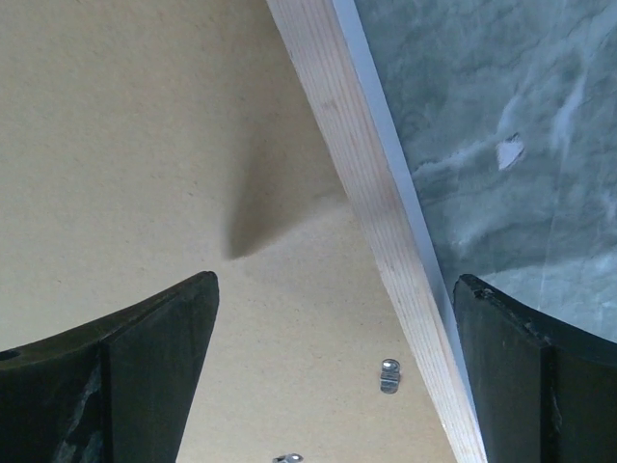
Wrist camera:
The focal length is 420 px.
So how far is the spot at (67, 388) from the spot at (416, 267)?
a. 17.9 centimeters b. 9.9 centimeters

b.

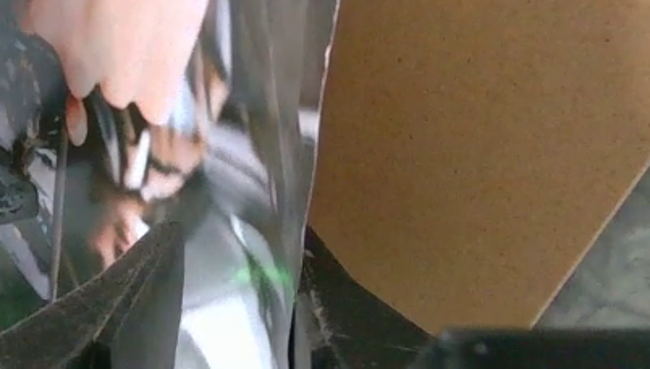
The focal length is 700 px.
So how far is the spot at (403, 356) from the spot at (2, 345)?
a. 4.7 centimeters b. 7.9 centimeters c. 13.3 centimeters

a.

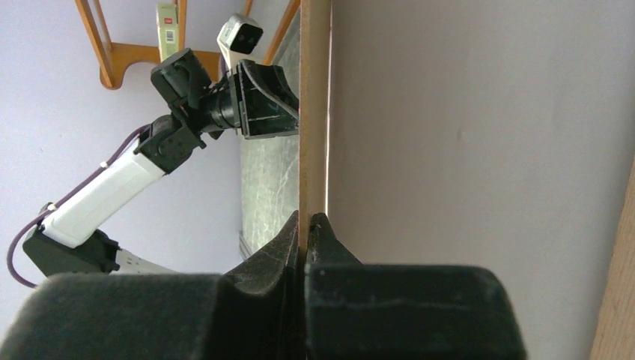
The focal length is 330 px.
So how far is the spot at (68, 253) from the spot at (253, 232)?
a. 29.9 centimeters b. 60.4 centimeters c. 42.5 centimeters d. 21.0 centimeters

c.

